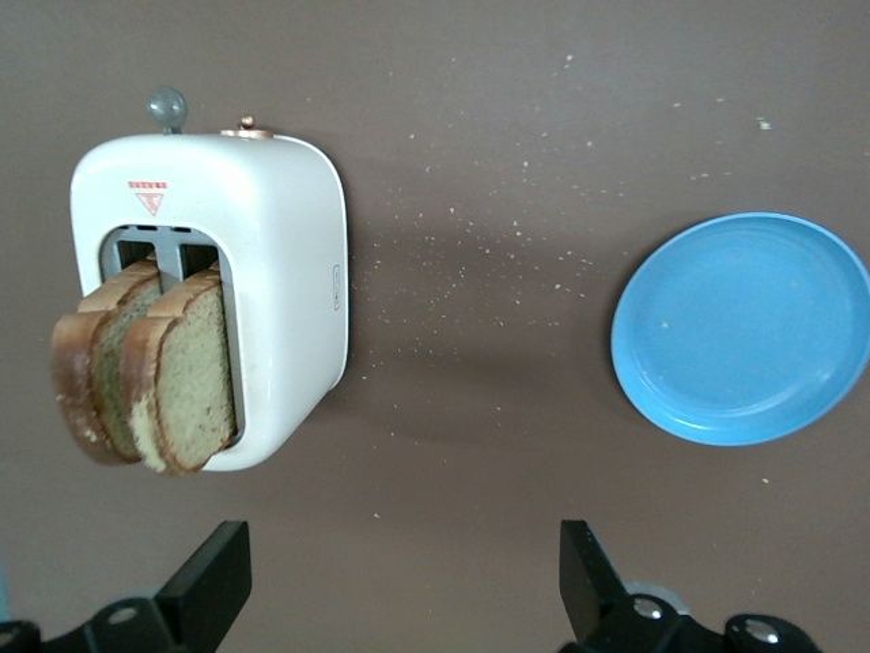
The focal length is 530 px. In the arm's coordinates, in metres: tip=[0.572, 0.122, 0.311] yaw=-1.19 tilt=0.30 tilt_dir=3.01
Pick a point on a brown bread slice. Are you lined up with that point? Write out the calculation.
Brown bread slice: pixel (89, 336)
Spot straight below the gripper: (480, 279)
Gap right in the image ≈ -0.187 m
Gap up in the image ≈ 0.023 m (measured in the arm's xy plane; from this camera angle, the point appears below the landing spot)
Image right, in the arm's axes = (cos(yaw), sin(yaw)) = (cos(-1.19), sin(-1.19)) = (0.372, -0.928)
Image up, in the arm's axes = (-sin(yaw), cos(yaw)) = (0.928, 0.372)
Move = gap right * image right + gap up * image up = -0.187 * (0.372, -0.928) + 0.023 * (0.928, 0.372) = (-0.048, 0.182) m
Target = tip + move = (0.572, 0.122) + (-0.048, 0.182) = (0.524, 0.304) m
Length of the move = sqrt((-0.048)^2 + 0.182^2) = 0.188 m
Lined up (within 0.02 m)? 0.188 >= 0.02, so no
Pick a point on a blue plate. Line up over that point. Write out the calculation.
Blue plate: pixel (741, 333)
Spot straight below the gripper: (480, 279)
Gap right in the image ≈ 0.219 m
Gap up in the image ≈ -0.040 m
Image right, in the arm's axes = (cos(yaw), sin(yaw)) = (cos(-1.19), sin(-1.19)) = (0.372, -0.928)
Image up, in the arm's axes = (-sin(yaw), cos(yaw)) = (0.928, 0.372)
Move = gap right * image right + gap up * image up = 0.219 * (0.372, -0.928) + (-0.040) * (0.928, 0.372) = (0.044, -0.218) m
Target = tip + move = (0.572, 0.122) + (0.044, -0.218) = (0.616, -0.096) m
Length of the move = sqrt(0.044^2 + (-0.218)^2) = 0.222 m
Lined up before moving (within 0.02 m)? 0.222 >= 0.02, so no
